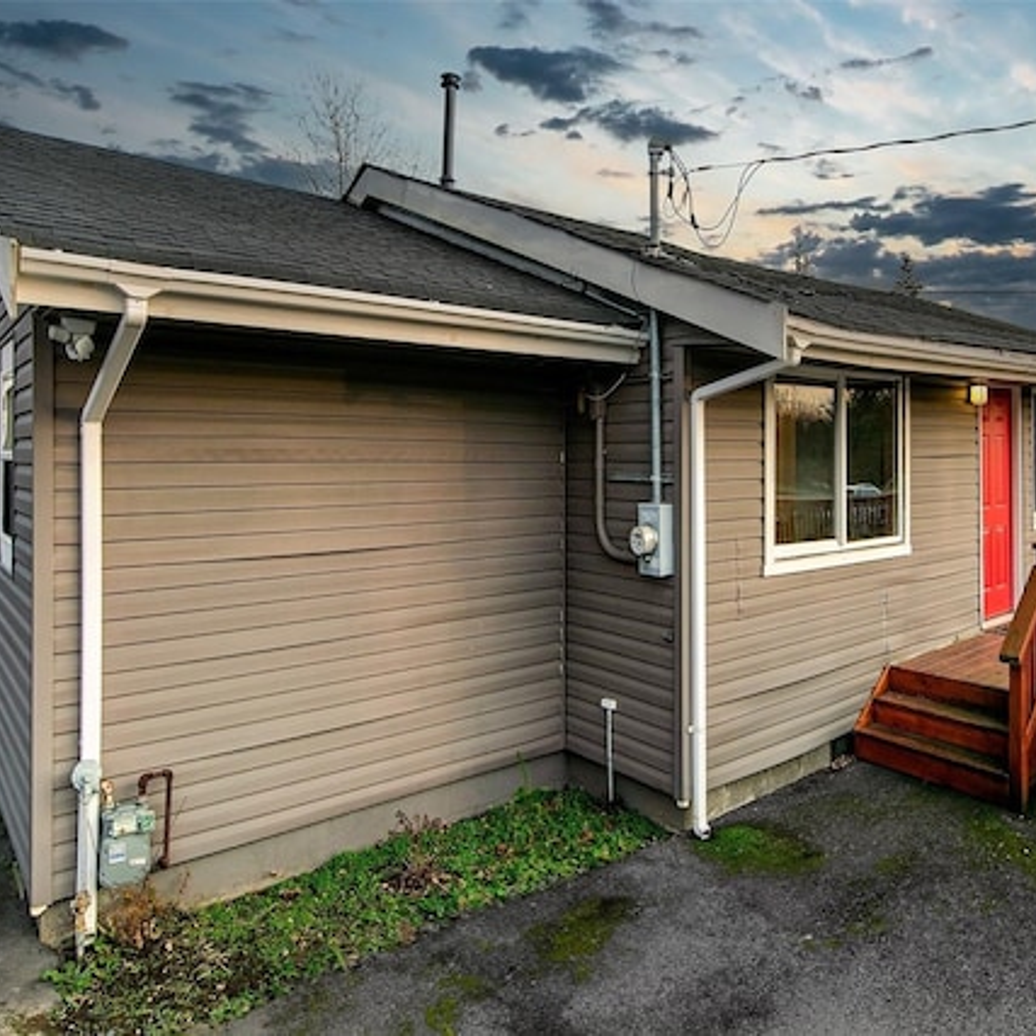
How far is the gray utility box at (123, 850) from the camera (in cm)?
338.1
